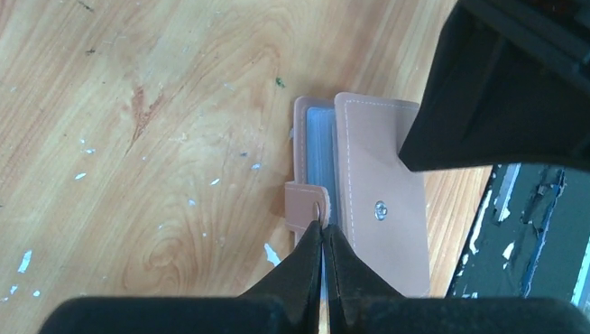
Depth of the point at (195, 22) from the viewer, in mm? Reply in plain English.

The point at (195, 22) appears at a camera distance of 186 mm.

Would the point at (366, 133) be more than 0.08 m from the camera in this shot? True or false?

true

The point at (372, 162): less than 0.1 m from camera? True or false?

false

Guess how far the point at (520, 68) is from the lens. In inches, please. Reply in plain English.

Relative to the camera, the point at (520, 68) sits at a depth of 4.9 in.

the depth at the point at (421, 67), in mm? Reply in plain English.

The point at (421, 67) lies at roughly 235 mm from the camera.

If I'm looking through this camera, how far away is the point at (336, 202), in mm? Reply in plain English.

In this image, the depth of the point at (336, 202) is roughly 178 mm.

